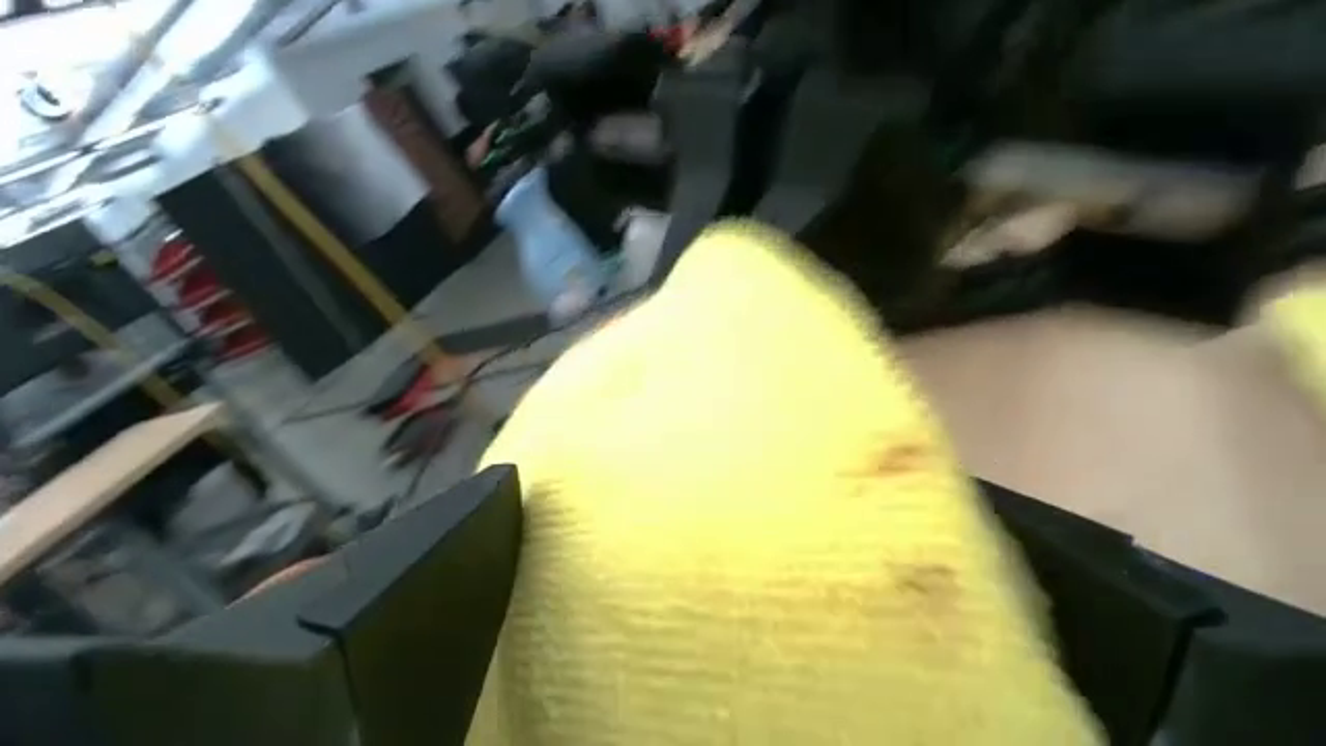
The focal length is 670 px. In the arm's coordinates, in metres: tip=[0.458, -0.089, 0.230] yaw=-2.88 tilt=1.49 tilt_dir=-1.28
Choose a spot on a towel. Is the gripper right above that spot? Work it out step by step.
Towel: pixel (767, 517)
Spot straight below the gripper: (730, 496)
Gap right in the picture ≈ 0.008 m
Gap up in the picture ≈ -0.021 m
Picture right, in the arm's axes = (cos(yaw), sin(yaw)) = (cos(-2.88), sin(-2.88)) = (-0.966, -0.259)
Picture up, in the arm's axes = (-sin(yaw), cos(yaw)) = (0.259, -0.966)
Move = gap right × picture right + gap up × picture up = 0.008 × (-0.966, -0.259) + (-0.021) × (0.259, -0.966) = (-0.013, 0.018) m
Target = tip + move = (0.458, -0.089) + (-0.013, 0.018) = (0.445, -0.071) m
Length of the move = √((-0.013)² + 0.018²) = 0.022 m
Lined up (within 0.02 m)? 0.022 ≥ 0.02, so no
